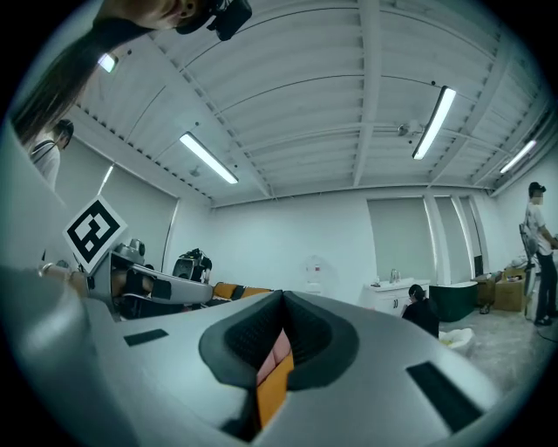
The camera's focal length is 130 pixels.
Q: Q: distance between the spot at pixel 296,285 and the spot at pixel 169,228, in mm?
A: 3387 mm
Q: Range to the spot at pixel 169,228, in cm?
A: 285 cm
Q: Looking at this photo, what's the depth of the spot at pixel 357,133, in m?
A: 1.70 m
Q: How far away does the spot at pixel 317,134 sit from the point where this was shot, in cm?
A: 181 cm
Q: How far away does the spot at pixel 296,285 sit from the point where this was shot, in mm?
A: 2601 mm
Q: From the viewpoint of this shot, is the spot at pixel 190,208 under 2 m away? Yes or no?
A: No
